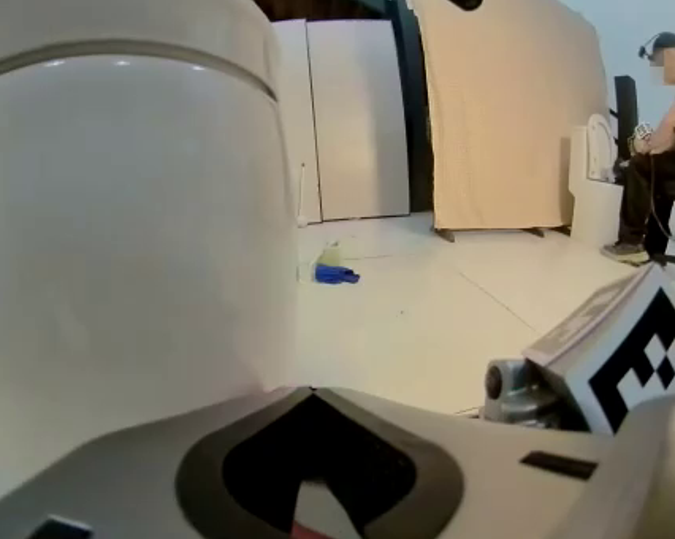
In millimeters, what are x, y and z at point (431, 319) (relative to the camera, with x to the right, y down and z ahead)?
(255, 133, 625)

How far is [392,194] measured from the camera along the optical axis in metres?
1.857

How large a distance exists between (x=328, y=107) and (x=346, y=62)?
41.6cm

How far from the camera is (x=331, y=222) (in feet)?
5.977

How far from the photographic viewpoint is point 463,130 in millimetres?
1112

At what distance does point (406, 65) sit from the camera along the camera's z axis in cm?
157.0

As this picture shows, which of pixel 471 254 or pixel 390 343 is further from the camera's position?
pixel 471 254

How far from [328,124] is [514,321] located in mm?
1720

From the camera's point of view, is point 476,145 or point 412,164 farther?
point 412,164

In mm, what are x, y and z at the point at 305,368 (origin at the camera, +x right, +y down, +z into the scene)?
(-67, 215, 488)

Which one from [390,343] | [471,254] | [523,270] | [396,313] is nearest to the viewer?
[390,343]

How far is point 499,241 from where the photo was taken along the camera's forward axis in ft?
3.916

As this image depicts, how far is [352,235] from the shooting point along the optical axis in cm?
142.9

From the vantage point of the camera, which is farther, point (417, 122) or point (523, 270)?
point (417, 122)

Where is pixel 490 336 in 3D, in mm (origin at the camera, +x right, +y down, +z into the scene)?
(380, 163, 539)

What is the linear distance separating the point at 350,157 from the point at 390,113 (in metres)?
0.490

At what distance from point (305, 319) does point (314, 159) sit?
1430 millimetres

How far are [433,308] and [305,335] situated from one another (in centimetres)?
37.2

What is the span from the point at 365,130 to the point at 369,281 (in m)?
1.394

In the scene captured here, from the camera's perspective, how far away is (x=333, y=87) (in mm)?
1580

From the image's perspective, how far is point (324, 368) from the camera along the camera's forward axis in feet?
1.589

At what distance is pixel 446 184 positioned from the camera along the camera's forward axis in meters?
1.181

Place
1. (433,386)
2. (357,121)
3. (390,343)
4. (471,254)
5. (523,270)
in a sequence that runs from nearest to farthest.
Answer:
1. (433,386)
2. (390,343)
3. (523,270)
4. (471,254)
5. (357,121)
